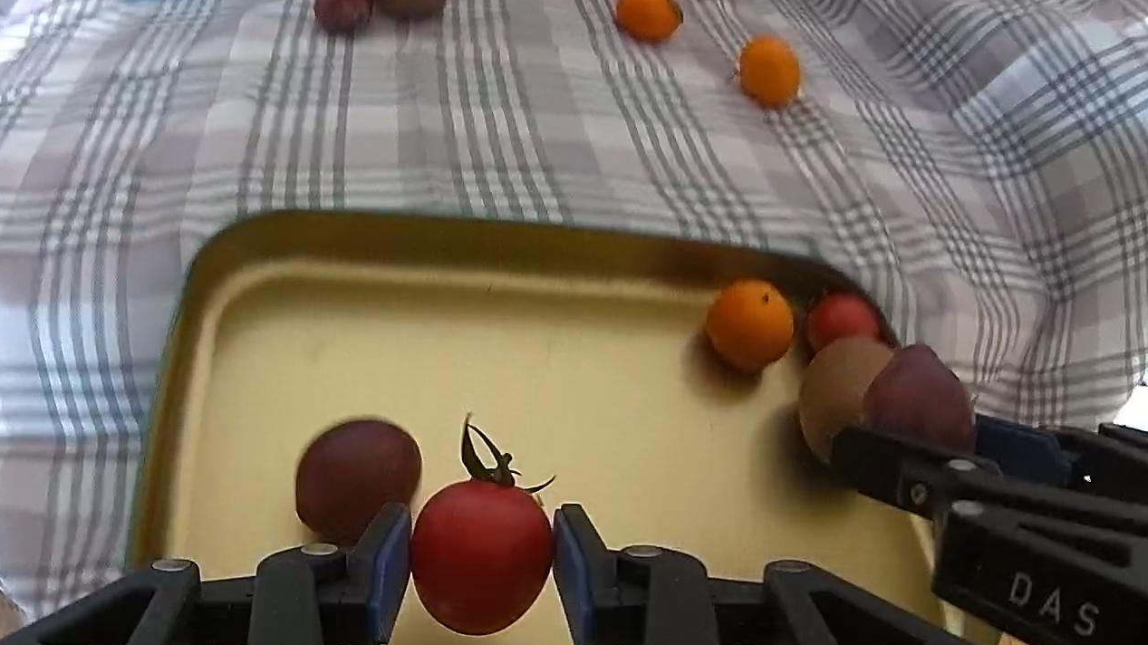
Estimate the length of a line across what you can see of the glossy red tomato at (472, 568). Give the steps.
Actual size ≈ 3.7 cm
Edge pixels: (444, 626), (516, 480)
Apparent size = sqrt((516 - 444)^2 + (626 - 480)^2) = 163 px
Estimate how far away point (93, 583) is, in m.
0.221
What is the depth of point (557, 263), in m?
0.289
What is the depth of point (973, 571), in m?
0.098
